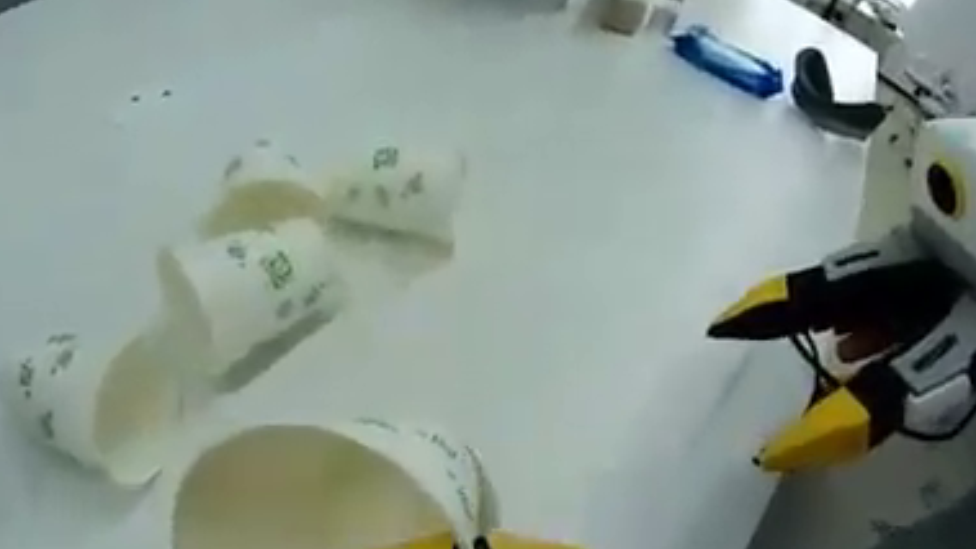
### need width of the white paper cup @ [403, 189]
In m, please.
My estimate is 0.056 m.

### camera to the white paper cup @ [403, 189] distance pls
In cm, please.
The depth is 33.0 cm.

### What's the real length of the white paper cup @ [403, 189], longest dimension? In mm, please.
It's 80 mm long.

